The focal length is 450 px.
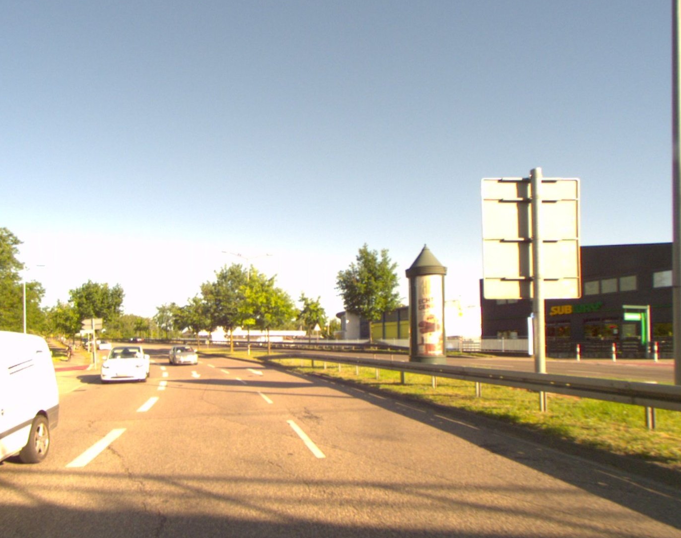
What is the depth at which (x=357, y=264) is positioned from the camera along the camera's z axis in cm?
4626

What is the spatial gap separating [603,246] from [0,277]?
5531 centimetres

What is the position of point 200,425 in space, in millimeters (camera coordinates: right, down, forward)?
(-2993, 3300, 8947)

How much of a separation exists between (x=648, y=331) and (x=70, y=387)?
110ft

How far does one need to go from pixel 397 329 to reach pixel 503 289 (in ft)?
173

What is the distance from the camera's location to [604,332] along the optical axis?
3820 cm

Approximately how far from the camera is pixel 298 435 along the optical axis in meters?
8.02

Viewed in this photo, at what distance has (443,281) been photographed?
68.7 feet

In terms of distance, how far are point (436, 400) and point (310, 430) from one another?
405 cm

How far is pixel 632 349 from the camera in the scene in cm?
3644

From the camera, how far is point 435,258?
69.6 ft

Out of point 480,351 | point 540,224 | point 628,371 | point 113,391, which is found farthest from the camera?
point 480,351

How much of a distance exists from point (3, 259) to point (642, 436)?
50.2 meters

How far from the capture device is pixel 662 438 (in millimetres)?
7244

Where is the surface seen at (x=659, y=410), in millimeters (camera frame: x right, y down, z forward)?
(3683, 1753, 6183)

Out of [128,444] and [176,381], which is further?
[176,381]

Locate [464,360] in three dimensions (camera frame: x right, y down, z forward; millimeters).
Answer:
(7309, 5806, 29997)

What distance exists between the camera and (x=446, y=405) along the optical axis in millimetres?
10506

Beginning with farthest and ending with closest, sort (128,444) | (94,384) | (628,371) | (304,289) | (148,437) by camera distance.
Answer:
(304,289) > (628,371) > (94,384) > (148,437) > (128,444)

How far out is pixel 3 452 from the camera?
4.37m

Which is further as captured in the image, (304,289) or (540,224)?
(304,289)

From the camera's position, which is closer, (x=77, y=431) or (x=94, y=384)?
(x=77, y=431)

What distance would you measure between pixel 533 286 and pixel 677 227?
3510 millimetres
